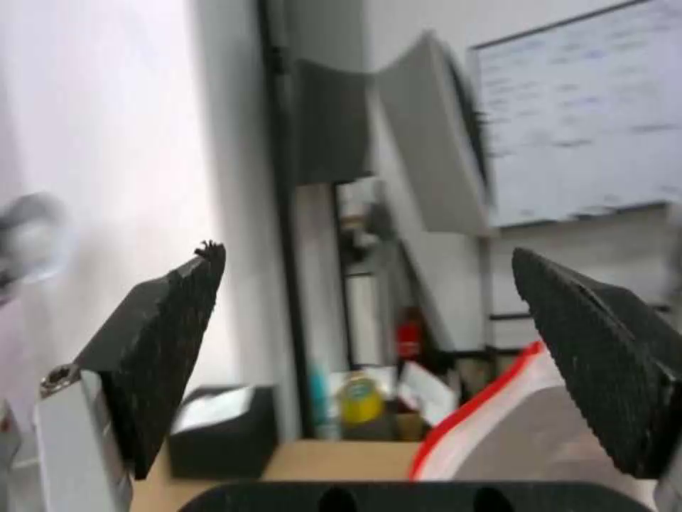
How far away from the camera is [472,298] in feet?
9.229

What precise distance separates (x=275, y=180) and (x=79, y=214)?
0.473 meters

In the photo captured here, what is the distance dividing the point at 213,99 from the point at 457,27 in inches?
94.19

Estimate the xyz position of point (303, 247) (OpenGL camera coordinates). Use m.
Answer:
(-0.140, 0.023, -1.199)

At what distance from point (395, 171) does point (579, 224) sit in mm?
1367

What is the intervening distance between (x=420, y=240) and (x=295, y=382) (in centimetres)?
213.8

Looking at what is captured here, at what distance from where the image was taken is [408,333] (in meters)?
2.724

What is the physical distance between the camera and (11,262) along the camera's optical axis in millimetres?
599

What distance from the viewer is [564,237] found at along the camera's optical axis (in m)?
2.517

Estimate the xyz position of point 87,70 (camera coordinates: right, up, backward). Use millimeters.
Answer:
(-558, 302, -741)

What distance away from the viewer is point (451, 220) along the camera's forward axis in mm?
1700

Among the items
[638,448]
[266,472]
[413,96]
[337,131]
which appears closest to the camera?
[638,448]

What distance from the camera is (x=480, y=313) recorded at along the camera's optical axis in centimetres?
280.4

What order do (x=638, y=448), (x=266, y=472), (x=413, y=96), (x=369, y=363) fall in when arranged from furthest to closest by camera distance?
(x=369, y=363) > (x=413, y=96) > (x=266, y=472) > (x=638, y=448)

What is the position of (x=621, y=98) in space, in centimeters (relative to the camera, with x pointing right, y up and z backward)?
(179.8, 76.6, -223.2)

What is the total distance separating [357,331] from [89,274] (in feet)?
4.141

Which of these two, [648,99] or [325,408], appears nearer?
[325,408]

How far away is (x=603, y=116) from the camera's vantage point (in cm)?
226.3

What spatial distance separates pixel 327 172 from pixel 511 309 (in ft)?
7.418

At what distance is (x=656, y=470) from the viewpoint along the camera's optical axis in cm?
7.2

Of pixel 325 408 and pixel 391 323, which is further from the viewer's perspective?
pixel 391 323

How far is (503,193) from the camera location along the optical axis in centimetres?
243.1

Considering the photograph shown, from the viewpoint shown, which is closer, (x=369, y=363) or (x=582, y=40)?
(x=369, y=363)
